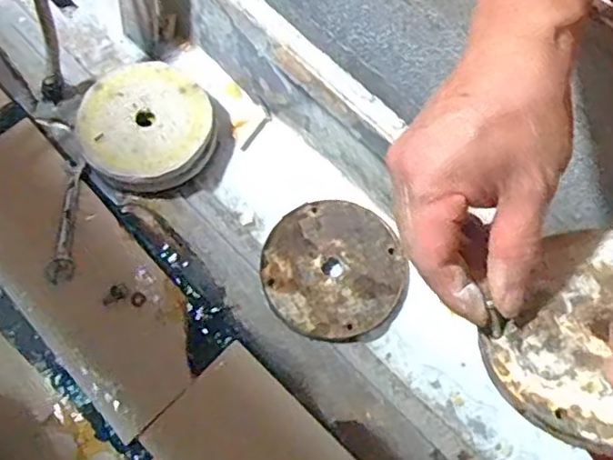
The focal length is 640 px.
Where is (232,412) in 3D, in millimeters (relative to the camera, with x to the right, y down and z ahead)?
(-60, 147, 515)

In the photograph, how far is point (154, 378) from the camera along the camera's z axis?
52.6 centimetres

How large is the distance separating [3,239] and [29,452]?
19.3 cm

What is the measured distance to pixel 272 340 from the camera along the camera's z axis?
21.26 inches

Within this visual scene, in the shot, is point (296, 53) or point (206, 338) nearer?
point (296, 53)

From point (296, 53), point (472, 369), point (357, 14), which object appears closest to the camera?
point (296, 53)

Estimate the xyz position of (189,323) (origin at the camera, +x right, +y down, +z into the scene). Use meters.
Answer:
(-0.099, 0.079, 0.545)

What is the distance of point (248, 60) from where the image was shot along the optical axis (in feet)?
1.917

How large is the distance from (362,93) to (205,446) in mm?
299

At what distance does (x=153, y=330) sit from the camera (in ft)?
1.775

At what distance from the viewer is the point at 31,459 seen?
0.503 metres

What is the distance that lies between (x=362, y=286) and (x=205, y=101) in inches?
8.54

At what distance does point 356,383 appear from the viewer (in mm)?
525

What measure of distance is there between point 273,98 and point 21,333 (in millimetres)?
303

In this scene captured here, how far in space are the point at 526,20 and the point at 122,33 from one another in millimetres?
482

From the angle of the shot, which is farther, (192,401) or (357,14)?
(357,14)

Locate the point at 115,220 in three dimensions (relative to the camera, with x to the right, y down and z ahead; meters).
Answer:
(-0.171, -0.009, 0.576)

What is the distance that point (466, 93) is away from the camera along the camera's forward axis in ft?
0.944

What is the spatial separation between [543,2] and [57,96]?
0.486 meters

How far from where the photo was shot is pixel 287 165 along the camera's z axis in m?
0.602

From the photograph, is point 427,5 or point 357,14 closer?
point 427,5

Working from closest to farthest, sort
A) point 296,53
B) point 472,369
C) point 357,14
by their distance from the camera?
point 296,53
point 472,369
point 357,14

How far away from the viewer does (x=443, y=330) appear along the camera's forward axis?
1.791ft
